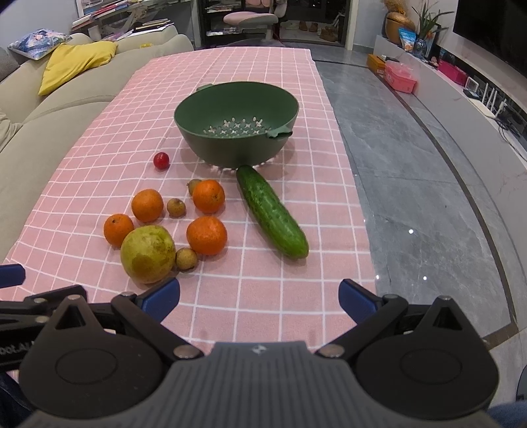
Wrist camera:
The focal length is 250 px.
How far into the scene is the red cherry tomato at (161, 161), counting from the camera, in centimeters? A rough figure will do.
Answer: It's about 37cm away.
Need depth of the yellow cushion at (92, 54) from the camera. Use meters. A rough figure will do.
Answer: Roughly 0.83m from the viewpoint.
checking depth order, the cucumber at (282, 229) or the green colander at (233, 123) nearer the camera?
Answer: The cucumber is closest.
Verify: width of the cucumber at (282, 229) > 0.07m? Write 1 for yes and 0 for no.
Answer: 0
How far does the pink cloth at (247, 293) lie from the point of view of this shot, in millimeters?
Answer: 263mm, roughly.
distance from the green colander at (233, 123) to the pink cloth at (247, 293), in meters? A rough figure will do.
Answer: Somewhere around 0.33m.
